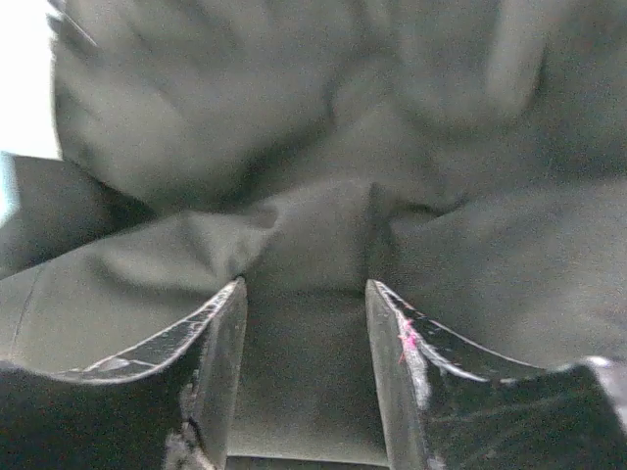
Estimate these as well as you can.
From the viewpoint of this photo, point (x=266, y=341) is 16 cm away.
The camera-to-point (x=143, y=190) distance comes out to 19 cm.
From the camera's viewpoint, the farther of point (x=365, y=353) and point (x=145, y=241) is point (x=145, y=241).
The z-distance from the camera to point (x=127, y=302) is 17 cm.
